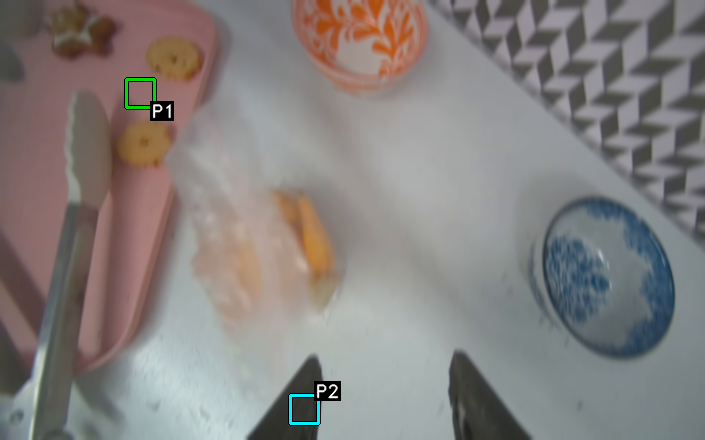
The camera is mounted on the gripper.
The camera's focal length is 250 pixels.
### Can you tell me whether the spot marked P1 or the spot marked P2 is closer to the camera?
the spot marked P2

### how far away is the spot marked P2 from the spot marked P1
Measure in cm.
29.7 centimetres

